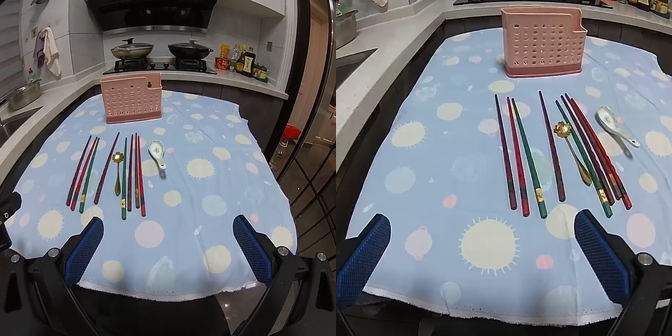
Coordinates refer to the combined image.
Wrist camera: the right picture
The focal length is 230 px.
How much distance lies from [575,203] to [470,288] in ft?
0.533

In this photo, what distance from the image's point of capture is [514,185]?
297mm

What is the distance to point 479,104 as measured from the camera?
1.328 feet

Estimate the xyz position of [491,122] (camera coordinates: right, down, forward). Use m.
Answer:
(-0.021, -0.077, 0.373)

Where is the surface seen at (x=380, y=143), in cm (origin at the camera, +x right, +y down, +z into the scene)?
(-24.0, -4.4, 39.1)

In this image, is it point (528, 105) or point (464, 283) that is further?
point (528, 105)

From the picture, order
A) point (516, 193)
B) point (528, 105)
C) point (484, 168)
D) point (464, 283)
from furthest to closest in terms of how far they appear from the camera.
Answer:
point (528, 105), point (484, 168), point (516, 193), point (464, 283)

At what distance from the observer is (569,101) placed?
40.5 centimetres

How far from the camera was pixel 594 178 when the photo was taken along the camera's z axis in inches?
11.63

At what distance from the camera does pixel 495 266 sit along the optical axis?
0.229 m

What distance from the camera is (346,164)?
0.303 m

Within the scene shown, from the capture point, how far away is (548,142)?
13.49 inches

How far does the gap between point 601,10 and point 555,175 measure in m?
0.872

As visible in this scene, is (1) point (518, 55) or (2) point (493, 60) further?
(2) point (493, 60)

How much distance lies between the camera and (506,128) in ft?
1.190

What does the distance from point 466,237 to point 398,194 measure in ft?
0.383

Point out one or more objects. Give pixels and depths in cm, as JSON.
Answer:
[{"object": "pink perforated holder", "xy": [544, 43], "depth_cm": 41.0}, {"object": "spotted blue cloth", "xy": [480, 239], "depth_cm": 24.9}, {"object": "small gold flower-bowled spoon", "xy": [571, 151], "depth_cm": 32.9}, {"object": "single purple chopstick", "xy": [552, 148], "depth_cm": 33.2}, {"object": "white ceramic soup spoon", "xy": [606, 118], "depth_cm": 36.7}]

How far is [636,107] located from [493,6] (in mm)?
696
